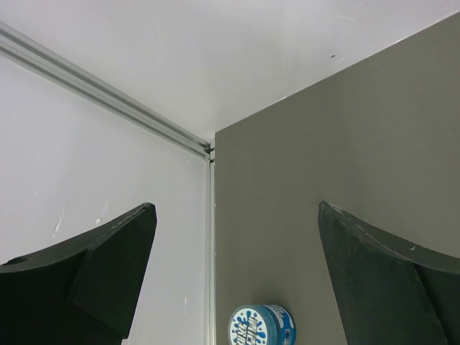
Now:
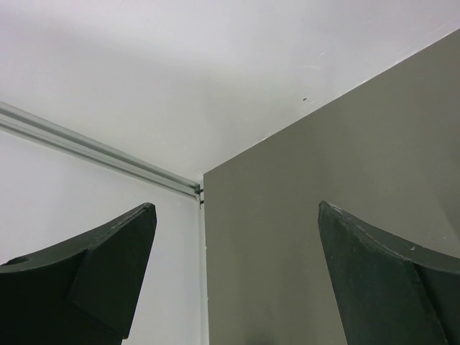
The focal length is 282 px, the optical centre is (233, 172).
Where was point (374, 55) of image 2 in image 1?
[416, 9]
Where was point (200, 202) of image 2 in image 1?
[210, 161]
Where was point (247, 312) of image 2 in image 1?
[256, 268]
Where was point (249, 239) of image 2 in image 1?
[262, 198]
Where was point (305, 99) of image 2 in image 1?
[333, 56]
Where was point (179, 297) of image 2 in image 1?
[184, 252]
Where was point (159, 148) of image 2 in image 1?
[173, 99]
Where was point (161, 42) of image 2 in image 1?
out of view
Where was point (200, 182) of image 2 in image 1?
[211, 141]
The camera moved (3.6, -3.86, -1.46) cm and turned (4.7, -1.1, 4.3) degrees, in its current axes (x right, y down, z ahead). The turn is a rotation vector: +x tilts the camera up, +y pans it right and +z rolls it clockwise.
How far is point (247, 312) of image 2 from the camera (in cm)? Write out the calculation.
Same point in image 1: (256, 268)
Lens distortion: small
With the camera's turn undone = (256, 268) rotated by (-4.7, 1.1, -4.3) degrees = (271, 293)
Parallax in x = 271 − 247 = 24 px
Pixels from centre = 271 − 233 = 38 px
Depth = (focal length × move right − pixels from centre × move ahead) / parallax = (282 × 3.6 − 38 × (-1.46)) / 24 = (1015.2 − (-55.48)) / 24 = 1070.68 / 24 = 44.6 cm
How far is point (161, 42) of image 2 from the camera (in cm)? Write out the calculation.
Same point in image 1: out of view, so can't triangulate
Depth by eye ≈ 36.8 cm
